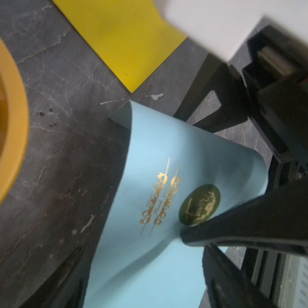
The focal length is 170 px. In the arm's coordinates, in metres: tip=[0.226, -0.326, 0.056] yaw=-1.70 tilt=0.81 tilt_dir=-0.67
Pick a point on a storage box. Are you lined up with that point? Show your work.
Storage box: at (15, 128)
Where the gripper would land if lowered straight down: (117, 234)
Error right in the image ≈ -0.062 m
Error up in the image ≈ 0.051 m
Image right, in the arm's axes = (cos(yaw), sin(yaw)) = (cos(-1.70), sin(-1.70)) = (-0.129, -0.992)
Image up, in the arm's axes = (-sin(yaw), cos(yaw)) = (0.992, -0.129)
Move = error right × image right + error up × image up = -0.062 × (-0.129, -0.992) + 0.051 × (0.992, -0.129) = (0.059, 0.055) m
Goal = tip + move = (0.226, -0.326) + (0.059, 0.055) = (0.285, -0.271) m
Length of the move = √(0.059² + 0.055²) = 0.081 m
Lined up (within 0.02 m)? 0.081 ≥ 0.02, so no
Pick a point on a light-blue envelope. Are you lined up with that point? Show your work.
Light-blue envelope: at (157, 149)
Where the gripper would land if lowered straight down: (117, 234)
Error right in the image ≈ -0.004 m
Error up in the image ≈ 0.051 m
Image right, in the arm's axes = (cos(yaw), sin(yaw)) = (cos(-1.70), sin(-1.70)) = (-0.129, -0.992)
Image up, in the arm's axes = (-sin(yaw), cos(yaw)) = (0.992, -0.129)
Move = error right × image right + error up × image up = -0.004 × (-0.129, -0.992) + 0.051 × (0.992, -0.129) = (0.051, -0.003) m
Goal = tip + move = (0.226, -0.326) + (0.051, -0.003) = (0.277, -0.329) m
Length of the move = √(0.051² + (-0.003)²) = 0.051 m
Lined up (within 0.02 m)? 0.051 ≥ 0.02, so no
